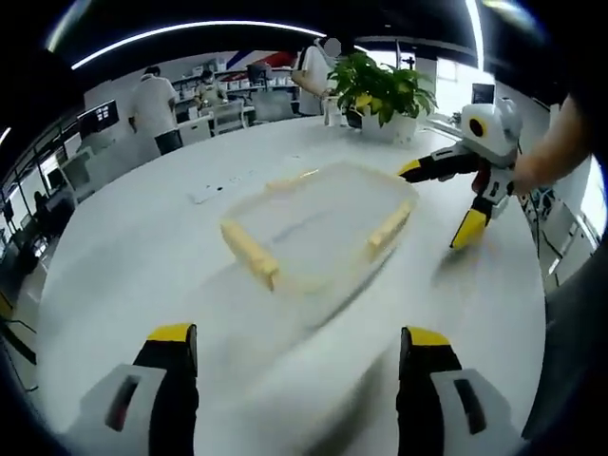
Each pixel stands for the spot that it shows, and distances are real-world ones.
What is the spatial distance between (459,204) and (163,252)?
50.0 centimetres

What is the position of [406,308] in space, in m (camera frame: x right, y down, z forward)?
(0.096, 0.067, 0.158)

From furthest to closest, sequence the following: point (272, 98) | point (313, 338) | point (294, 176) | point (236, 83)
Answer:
point (236, 83) → point (272, 98) → point (294, 176) → point (313, 338)

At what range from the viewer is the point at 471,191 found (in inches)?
13.70

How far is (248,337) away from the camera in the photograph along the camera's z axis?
14.5 centimetres

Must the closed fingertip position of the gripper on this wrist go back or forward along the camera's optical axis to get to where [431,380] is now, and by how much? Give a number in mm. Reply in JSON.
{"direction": "back", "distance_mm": 75}

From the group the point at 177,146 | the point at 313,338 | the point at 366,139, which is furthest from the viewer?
the point at 177,146

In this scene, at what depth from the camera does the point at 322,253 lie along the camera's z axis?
8.54 inches

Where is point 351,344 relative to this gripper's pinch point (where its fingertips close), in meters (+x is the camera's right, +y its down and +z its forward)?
(0.042, 0.035, 0.013)

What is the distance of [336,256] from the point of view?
212mm

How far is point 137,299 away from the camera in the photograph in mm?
163

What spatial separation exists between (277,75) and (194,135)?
3.36 metres

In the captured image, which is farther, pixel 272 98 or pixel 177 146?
pixel 272 98

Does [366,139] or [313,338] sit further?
[366,139]

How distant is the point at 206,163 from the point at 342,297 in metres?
0.48

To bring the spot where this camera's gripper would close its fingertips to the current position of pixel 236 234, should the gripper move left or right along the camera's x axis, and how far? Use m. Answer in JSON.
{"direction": "left", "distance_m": 0.041}

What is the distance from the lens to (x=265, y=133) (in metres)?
0.72

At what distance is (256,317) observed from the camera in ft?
0.52

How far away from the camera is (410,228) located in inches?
9.61

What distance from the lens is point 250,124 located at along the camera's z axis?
272.8cm

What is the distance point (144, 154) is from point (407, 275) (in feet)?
4.27

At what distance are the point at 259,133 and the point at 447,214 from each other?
0.71m

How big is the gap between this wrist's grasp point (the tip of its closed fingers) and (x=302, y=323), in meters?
0.04

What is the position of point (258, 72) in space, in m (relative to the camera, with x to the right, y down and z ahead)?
(-0.851, -3.279, 3.012)

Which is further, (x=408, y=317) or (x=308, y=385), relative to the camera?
(x=408, y=317)

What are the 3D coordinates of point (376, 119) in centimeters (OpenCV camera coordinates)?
(25.6, -39.2, 56.5)

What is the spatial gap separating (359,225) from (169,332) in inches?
9.14
